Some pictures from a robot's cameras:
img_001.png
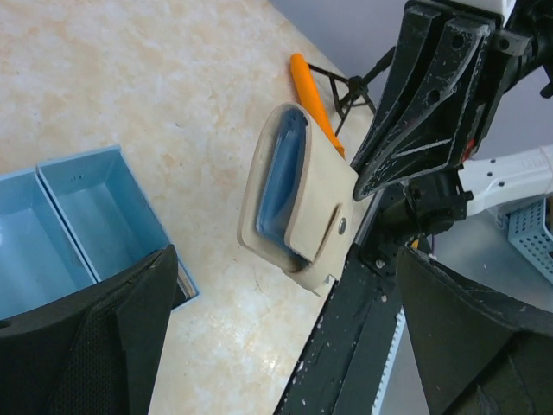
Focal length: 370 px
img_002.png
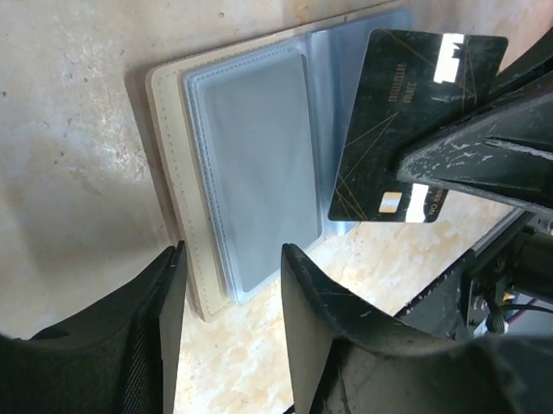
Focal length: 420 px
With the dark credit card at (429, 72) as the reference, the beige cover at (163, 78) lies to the left in the picture.
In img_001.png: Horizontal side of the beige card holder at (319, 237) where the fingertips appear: left
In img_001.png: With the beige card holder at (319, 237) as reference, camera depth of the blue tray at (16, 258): farther.
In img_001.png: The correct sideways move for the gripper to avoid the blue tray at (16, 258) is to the right.
